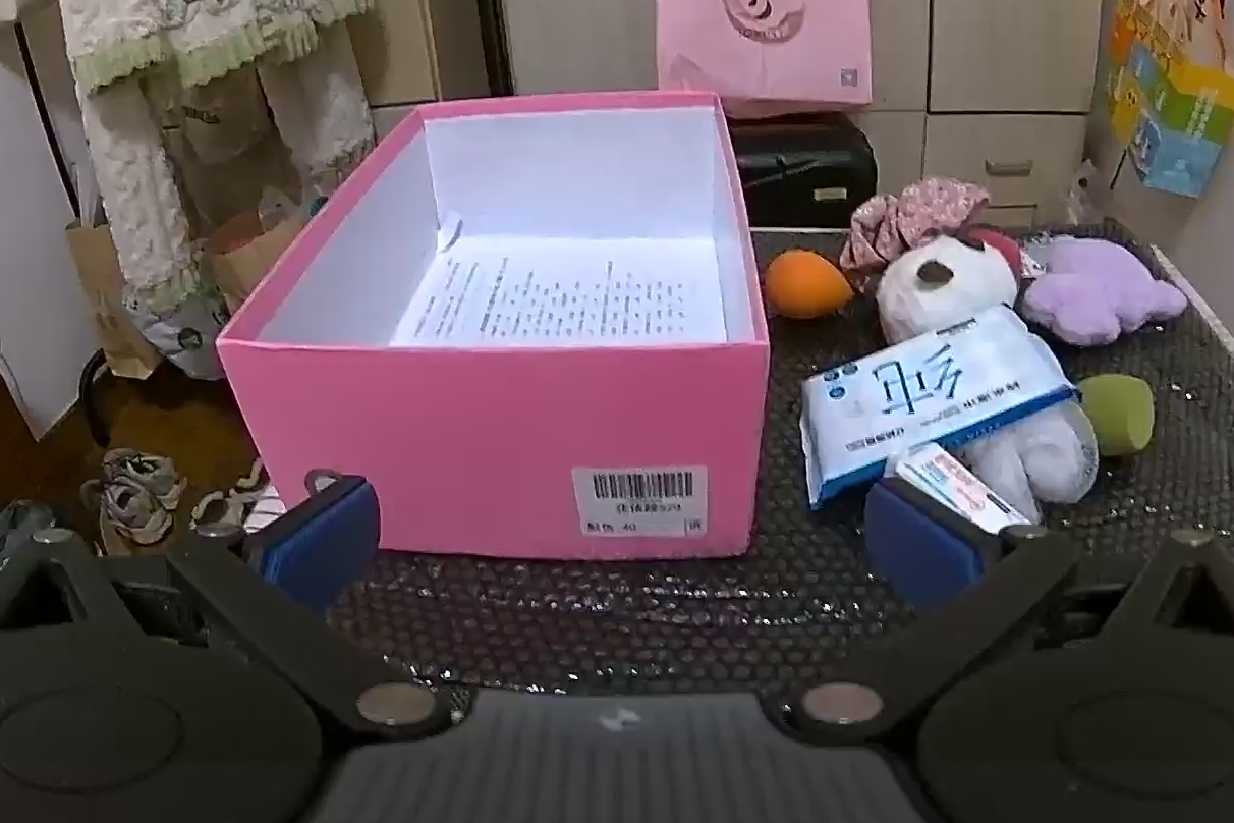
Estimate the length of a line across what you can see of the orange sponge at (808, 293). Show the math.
Real span: about 4.4 cm
Edges: (781, 253), (823, 316)
Span in the image = sqrt((823 - 781)^2 + (316 - 253)^2) = 76 px
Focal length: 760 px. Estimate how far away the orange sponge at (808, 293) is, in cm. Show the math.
Depth = focal length * real span / span in the image = 760 * 4.4 / 76 = 44.0 cm
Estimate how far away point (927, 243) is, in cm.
39.2
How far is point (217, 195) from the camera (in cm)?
142.0
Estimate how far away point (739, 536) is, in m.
0.290
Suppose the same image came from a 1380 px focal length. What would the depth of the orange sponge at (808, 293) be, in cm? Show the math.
Depth = focal length * real span / span in the image = 1380 * 4.4 / 76 = 79.9 cm
